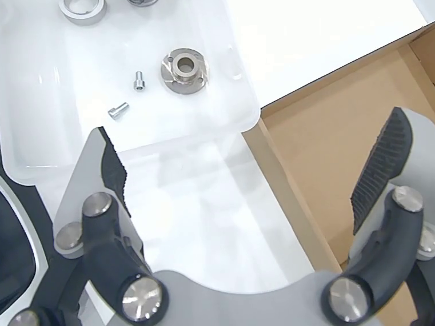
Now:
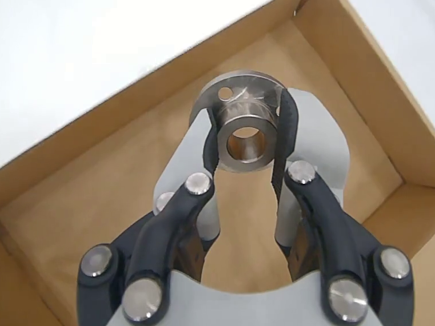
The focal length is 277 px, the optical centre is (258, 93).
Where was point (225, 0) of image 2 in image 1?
[389, 25]
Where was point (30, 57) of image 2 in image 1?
[295, 25]
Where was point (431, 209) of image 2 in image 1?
out of view
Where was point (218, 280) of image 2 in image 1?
hidden
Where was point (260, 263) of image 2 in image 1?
hidden
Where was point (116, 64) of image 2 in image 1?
[336, 42]
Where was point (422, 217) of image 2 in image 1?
out of view
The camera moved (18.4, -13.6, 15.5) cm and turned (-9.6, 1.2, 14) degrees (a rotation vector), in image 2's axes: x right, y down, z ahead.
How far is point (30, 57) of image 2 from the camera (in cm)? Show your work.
In image 1: (295, 25)
Lens distortion: too large to triangulate
Depth ≈ 20.2 cm
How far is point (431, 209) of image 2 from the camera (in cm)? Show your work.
In image 1: out of view, so can't triangulate
Depth ≈ 19.5 cm
